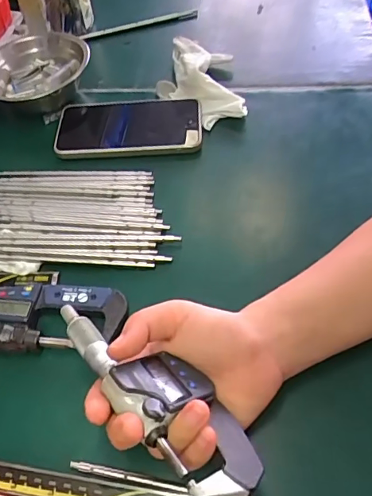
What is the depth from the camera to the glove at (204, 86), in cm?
54.6
